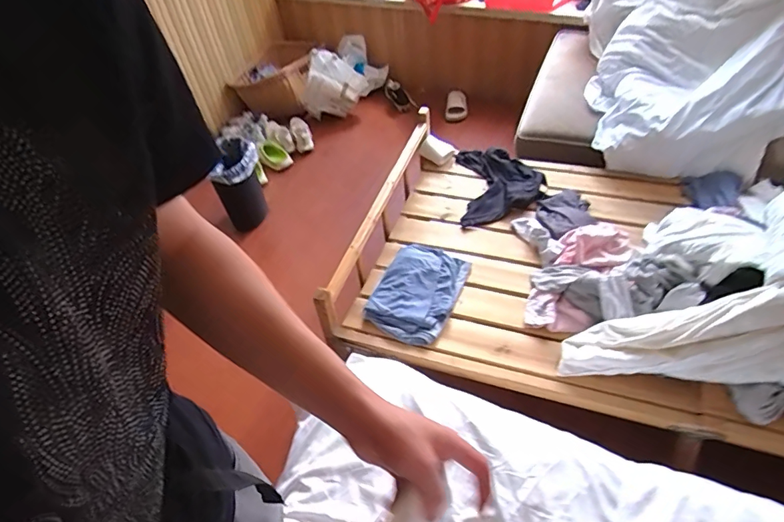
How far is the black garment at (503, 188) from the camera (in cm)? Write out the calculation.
Edge pixels: (461, 226), (544, 175)
Actual size ≈ 35.2 cm
Apparent size = √((544 − 461)² + (226 − 175)²) = 97 px
Focal length ≈ 470 px
Depth = focal length × actual size / apparent size = 470 × 35.2 / 97 = 170.6 cm
